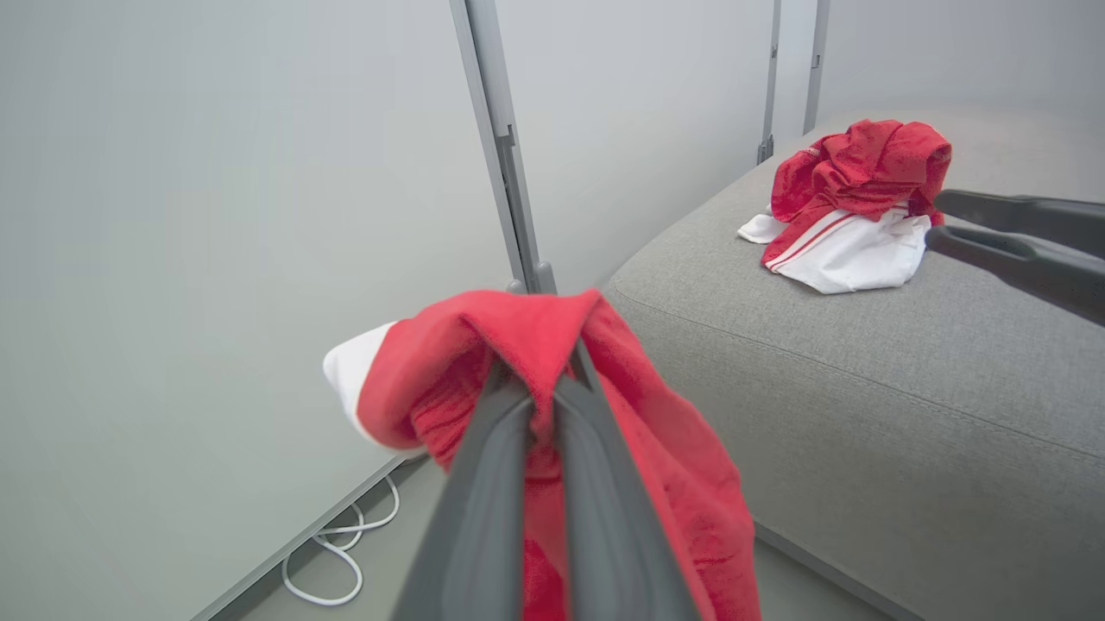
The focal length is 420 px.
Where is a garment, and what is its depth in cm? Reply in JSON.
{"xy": [868, 173], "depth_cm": 38.7}
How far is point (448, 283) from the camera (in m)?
0.678
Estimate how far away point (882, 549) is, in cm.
35.6
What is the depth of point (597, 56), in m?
0.786
